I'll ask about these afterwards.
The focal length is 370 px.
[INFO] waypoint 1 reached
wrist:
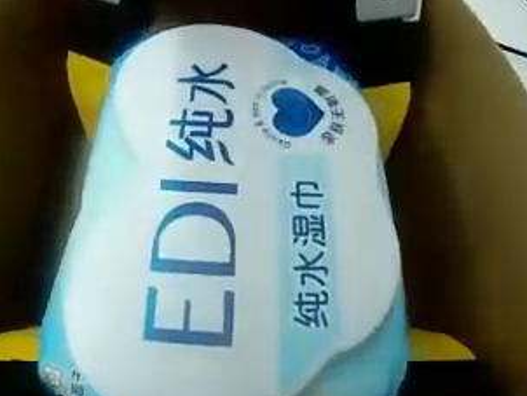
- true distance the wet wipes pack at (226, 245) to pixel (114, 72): 0.064 meters
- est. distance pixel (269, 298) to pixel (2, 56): 0.112 meters
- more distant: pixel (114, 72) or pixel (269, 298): pixel (114, 72)
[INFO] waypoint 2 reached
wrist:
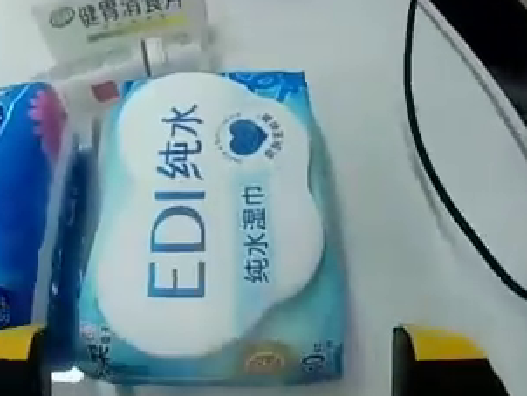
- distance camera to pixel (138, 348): 0.102 meters
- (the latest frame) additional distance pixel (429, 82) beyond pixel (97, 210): 0.054 meters
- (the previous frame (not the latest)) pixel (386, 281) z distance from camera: 0.081 meters
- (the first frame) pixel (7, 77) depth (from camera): 0.097 meters
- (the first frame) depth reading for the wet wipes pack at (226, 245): 0.080 meters
